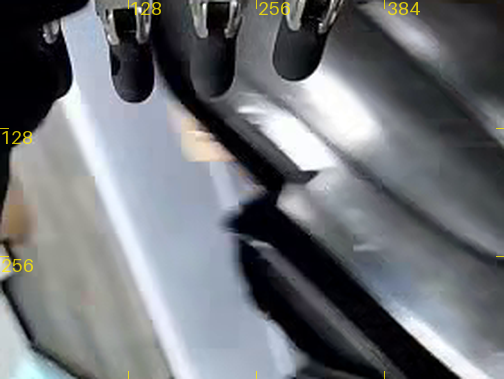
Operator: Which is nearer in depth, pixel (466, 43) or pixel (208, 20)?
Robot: pixel (208, 20)
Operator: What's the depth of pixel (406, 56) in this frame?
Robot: around 262mm
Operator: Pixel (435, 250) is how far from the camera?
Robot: around 301mm
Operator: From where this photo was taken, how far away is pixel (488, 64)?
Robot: around 247mm
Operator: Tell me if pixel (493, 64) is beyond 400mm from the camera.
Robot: no
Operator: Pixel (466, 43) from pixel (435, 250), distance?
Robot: around 106mm
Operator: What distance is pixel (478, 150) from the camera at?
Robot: around 262mm
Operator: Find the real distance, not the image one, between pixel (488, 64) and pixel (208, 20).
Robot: around 142mm
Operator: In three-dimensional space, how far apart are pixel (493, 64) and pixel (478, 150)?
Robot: around 38mm
